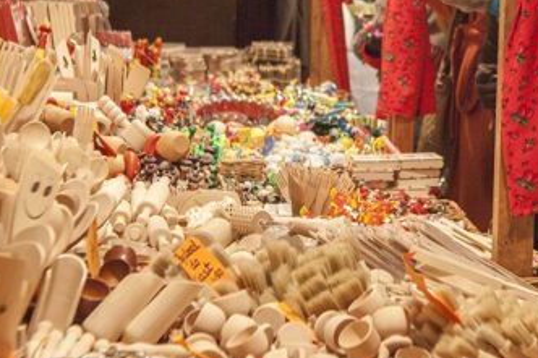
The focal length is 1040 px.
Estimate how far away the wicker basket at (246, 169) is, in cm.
321.7
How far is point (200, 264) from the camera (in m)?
1.918
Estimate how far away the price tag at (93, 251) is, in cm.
176.1
